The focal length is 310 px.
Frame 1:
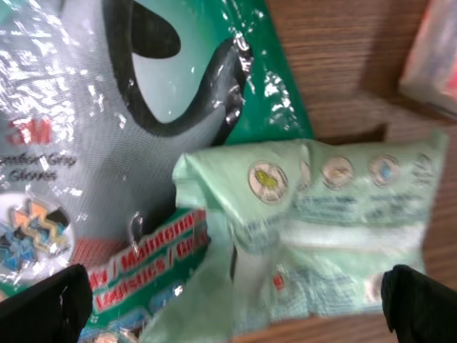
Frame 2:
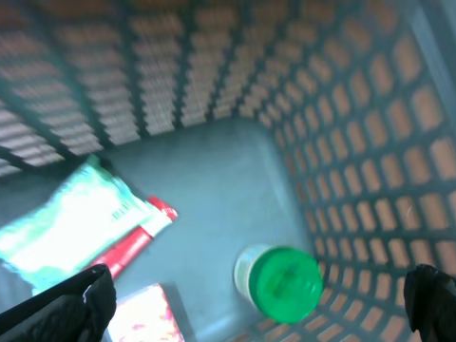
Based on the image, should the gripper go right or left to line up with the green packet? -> Left
